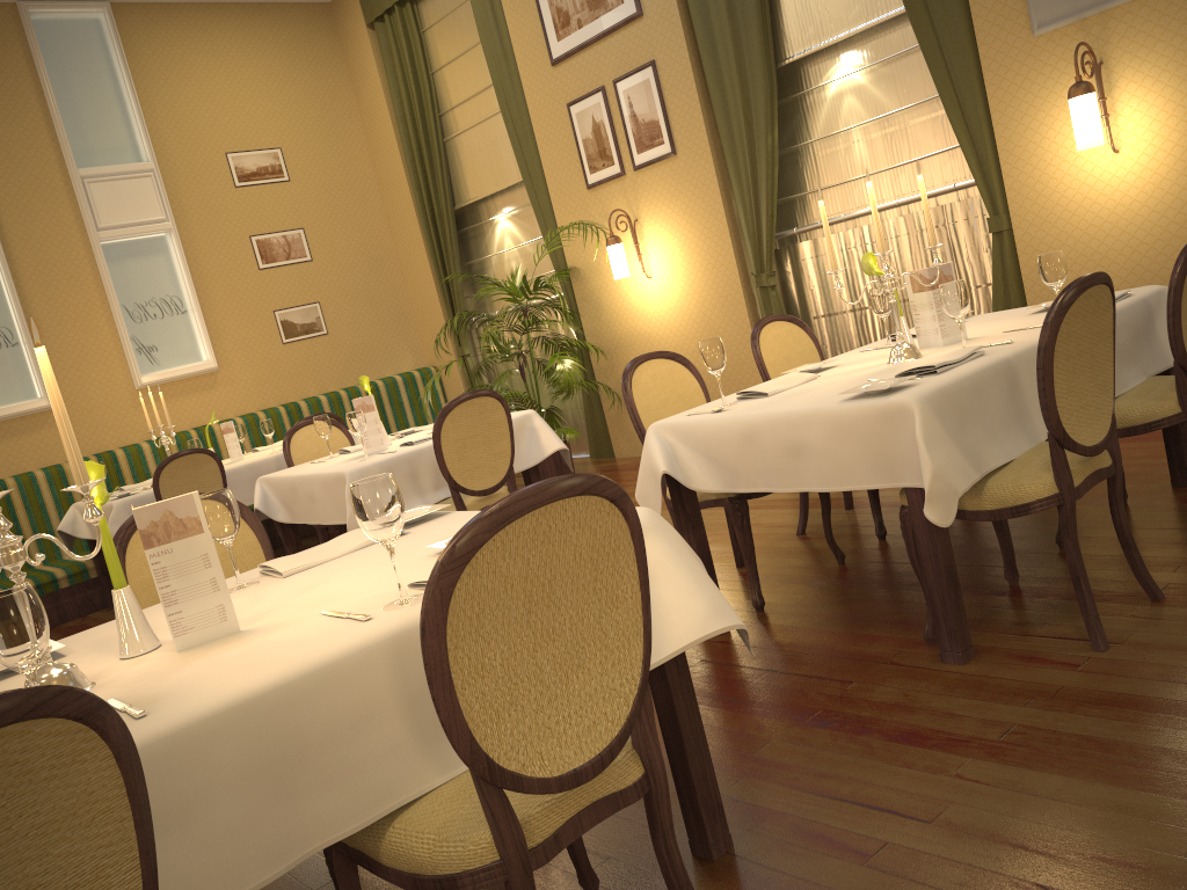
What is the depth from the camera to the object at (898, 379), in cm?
299.9
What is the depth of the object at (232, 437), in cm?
708.7
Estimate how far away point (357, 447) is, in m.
5.43
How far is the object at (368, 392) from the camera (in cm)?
524.7
